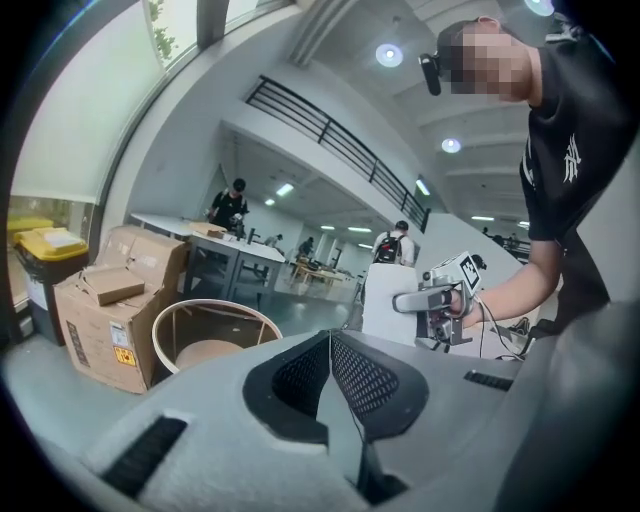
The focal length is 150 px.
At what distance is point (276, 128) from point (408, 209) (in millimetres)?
4339

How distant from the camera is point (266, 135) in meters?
2.041

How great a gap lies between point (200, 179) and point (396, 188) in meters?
4.786

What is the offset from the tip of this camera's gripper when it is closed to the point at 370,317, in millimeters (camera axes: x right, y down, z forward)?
(59, 36, 97)

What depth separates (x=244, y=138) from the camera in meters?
2.549

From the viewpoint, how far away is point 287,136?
220.1 centimetres

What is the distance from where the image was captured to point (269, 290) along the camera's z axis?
1.416 metres

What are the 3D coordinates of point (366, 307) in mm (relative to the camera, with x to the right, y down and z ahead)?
(61, 74, 209)

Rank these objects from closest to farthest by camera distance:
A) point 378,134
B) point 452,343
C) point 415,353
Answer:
1. point 415,353
2. point 452,343
3. point 378,134

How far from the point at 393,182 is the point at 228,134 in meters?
4.252

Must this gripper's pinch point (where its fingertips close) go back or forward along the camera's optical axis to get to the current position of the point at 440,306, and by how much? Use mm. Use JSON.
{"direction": "forward", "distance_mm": 84}

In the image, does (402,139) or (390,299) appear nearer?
(390,299)

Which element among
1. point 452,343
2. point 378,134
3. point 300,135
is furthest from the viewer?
point 378,134

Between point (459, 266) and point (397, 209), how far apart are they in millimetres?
4334

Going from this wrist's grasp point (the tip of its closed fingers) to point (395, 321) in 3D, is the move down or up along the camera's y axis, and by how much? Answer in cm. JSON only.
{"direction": "down", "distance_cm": 4.3}

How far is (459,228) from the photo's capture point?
12.670ft

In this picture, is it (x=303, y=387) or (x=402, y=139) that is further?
(x=402, y=139)

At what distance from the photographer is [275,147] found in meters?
2.252

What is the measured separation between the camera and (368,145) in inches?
128.25

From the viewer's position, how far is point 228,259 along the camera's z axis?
1.195 metres

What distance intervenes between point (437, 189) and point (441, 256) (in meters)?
2.706

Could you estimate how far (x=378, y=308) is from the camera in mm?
205

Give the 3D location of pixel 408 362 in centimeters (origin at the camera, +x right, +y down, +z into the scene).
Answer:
(4.3, 5.5, 6.2)

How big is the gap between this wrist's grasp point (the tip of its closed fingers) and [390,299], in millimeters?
128

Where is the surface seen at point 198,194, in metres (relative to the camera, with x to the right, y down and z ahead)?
(-2.468, -1.220, 2.339)

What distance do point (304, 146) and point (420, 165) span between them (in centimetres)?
412.1

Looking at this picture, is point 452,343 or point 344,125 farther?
point 344,125
